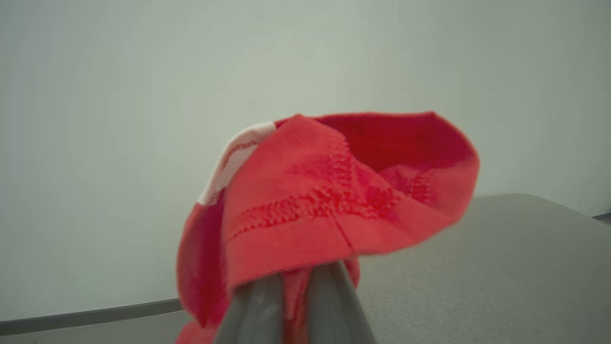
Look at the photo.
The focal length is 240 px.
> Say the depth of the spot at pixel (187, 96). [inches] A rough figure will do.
Roughly 17in.
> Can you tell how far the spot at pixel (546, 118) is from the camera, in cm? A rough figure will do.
About 66cm from the camera.
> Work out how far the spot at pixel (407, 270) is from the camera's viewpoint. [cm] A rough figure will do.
40cm, roughly.
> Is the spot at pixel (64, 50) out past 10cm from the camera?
Yep.
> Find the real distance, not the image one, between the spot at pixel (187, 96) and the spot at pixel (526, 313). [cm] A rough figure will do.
roughly 68cm
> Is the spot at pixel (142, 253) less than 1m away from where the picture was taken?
Yep.
